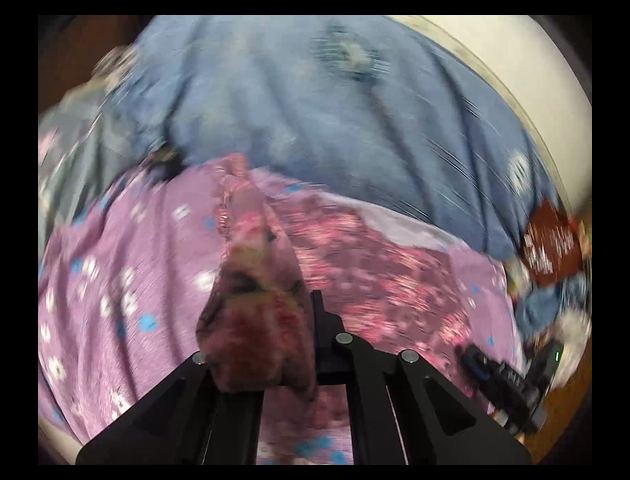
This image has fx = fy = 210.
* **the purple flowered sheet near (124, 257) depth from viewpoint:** 190 millimetres
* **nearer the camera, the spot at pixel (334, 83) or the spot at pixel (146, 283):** The spot at pixel (146, 283)
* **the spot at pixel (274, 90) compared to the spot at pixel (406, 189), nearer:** The spot at pixel (274, 90)
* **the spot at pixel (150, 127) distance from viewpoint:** 297 millimetres
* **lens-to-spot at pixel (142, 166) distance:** 299 millimetres
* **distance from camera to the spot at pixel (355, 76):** 286 millimetres
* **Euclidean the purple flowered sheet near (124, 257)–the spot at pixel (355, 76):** 448 millimetres
